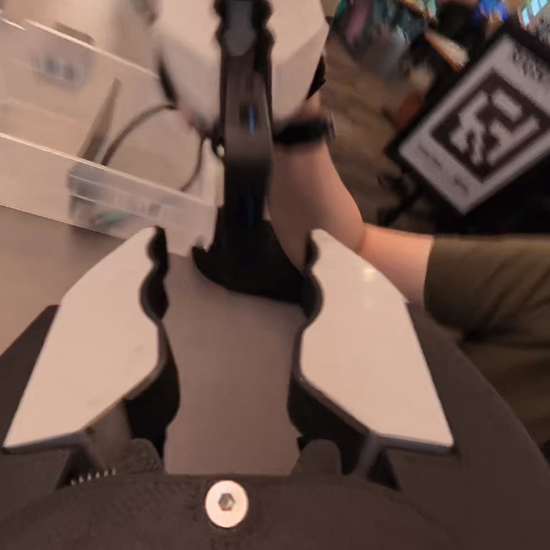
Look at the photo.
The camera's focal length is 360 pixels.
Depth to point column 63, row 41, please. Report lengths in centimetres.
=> Approximately 38.7cm
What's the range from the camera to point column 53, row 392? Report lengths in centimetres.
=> Approximately 6.6cm
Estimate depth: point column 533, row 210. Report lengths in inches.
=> Approximately 56.1in
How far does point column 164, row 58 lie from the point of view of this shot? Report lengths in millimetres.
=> Approximately 128mm
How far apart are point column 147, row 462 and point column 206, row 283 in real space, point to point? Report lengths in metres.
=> Approximately 0.363m
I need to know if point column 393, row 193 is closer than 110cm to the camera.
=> No
